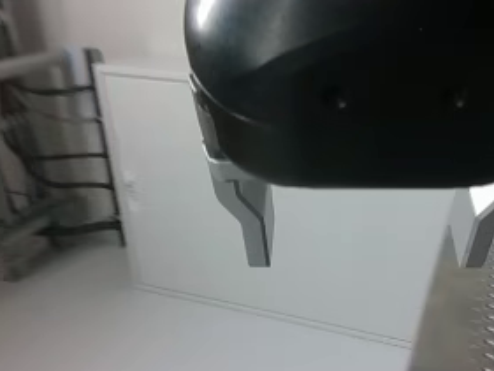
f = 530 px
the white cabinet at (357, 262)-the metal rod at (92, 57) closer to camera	The white cabinet.
